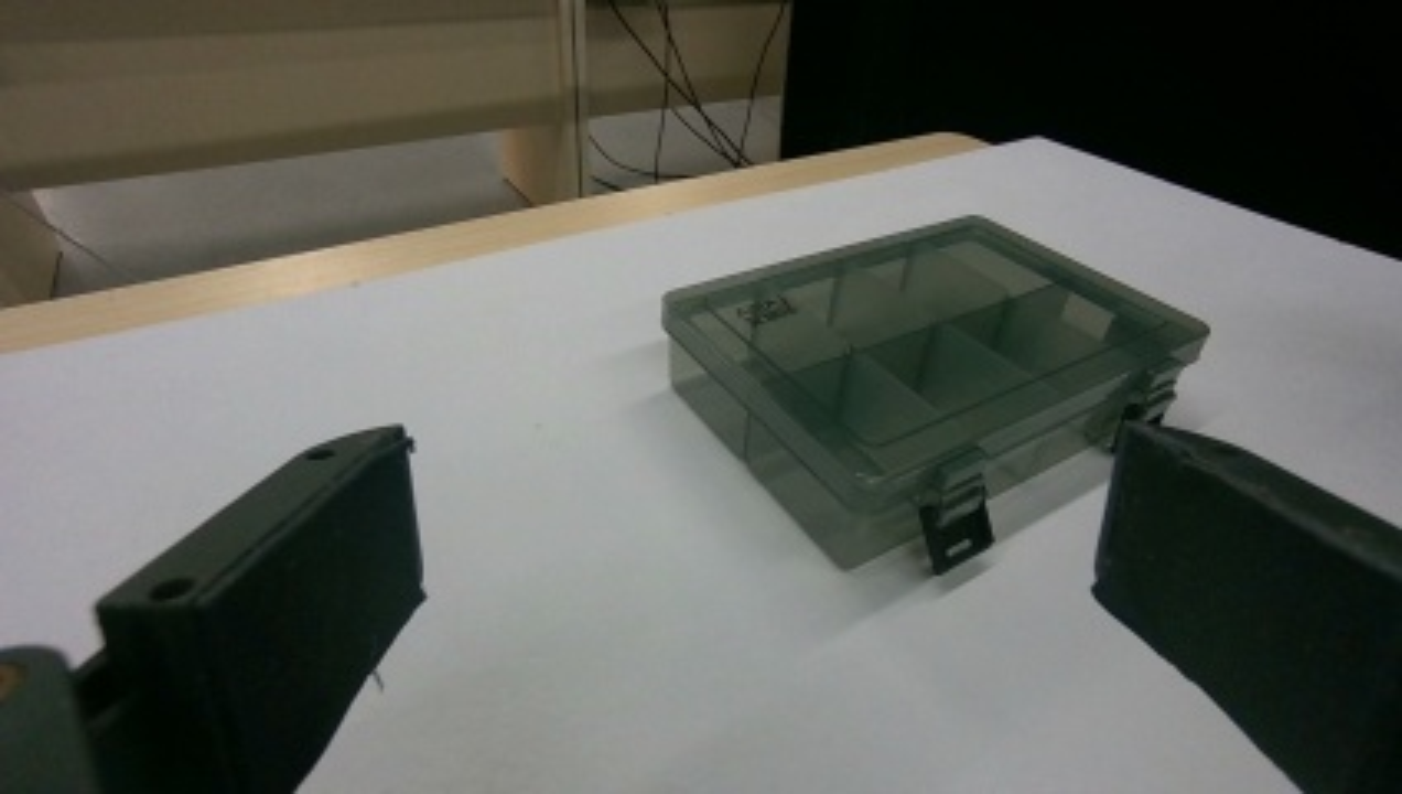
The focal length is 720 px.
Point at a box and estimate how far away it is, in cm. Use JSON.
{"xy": [937, 375], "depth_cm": 30.8}
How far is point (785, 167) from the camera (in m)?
0.62
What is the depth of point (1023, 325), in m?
0.32
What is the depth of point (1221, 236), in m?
0.51
